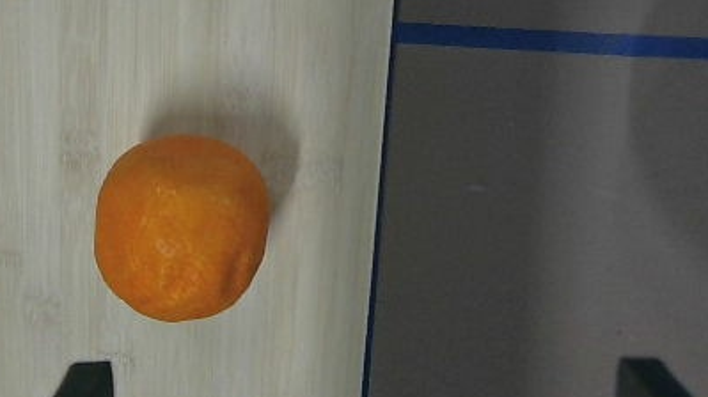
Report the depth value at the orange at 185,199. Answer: 320 mm
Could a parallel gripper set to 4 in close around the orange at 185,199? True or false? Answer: true
